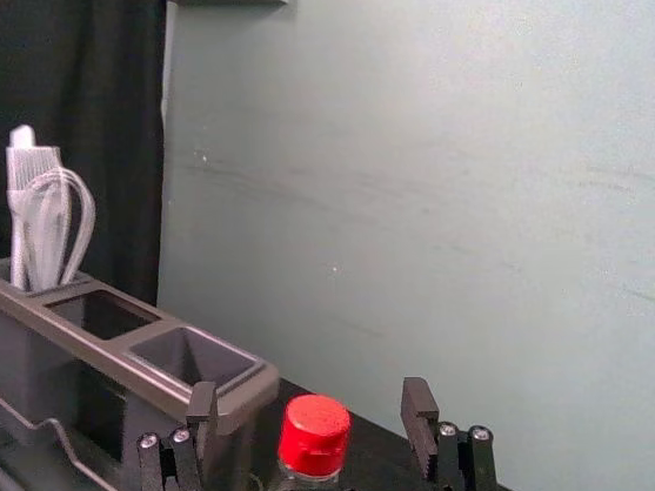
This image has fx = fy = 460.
What's the red cap's width?
=> 3.0 centimetres
The red cap is how far from the camera?
=> 19.8 centimetres
